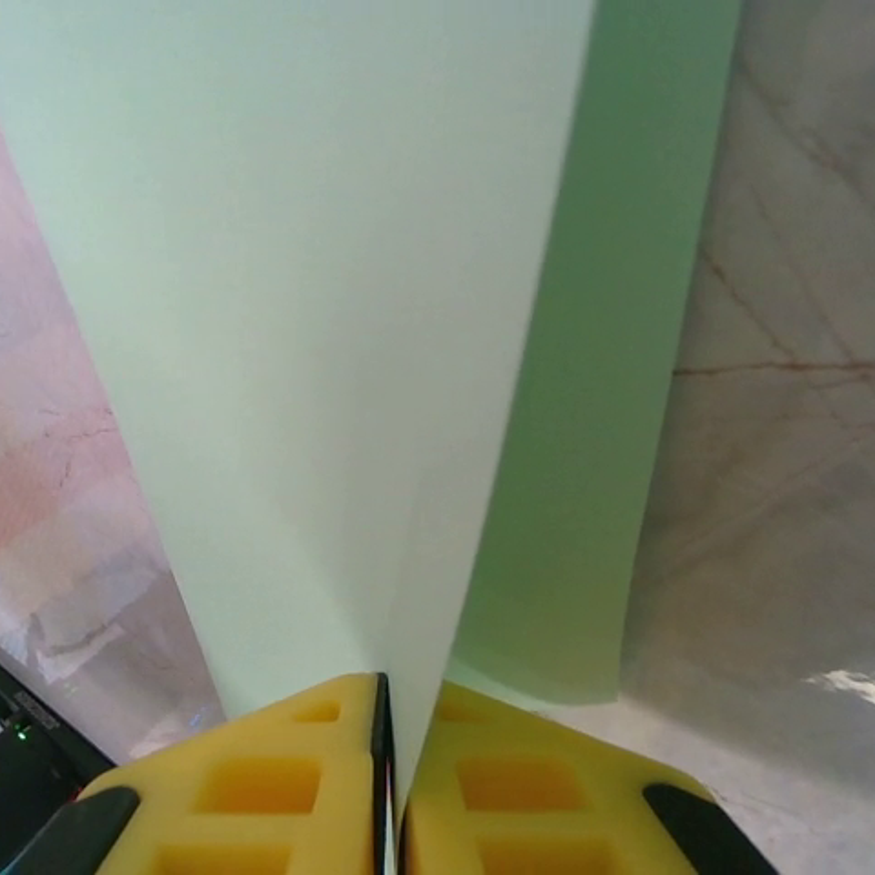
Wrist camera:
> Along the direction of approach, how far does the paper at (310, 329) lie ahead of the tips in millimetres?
Approximately 20 millimeters
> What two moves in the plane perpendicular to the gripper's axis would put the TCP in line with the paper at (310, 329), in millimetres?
Left: 10 millimeters, up: 45 millimeters
